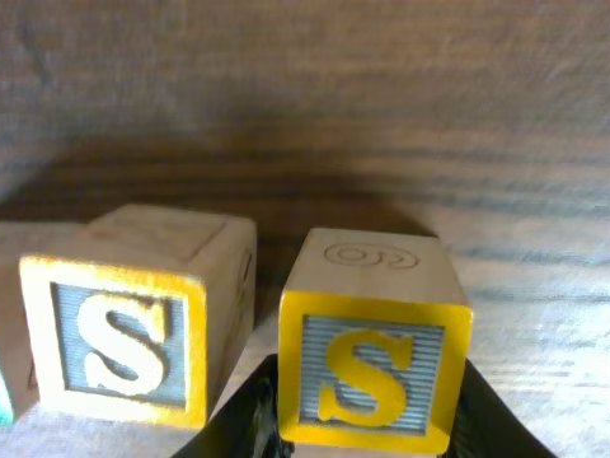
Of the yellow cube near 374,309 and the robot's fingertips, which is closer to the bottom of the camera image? the robot's fingertips
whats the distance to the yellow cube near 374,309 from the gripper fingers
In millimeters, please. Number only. 36
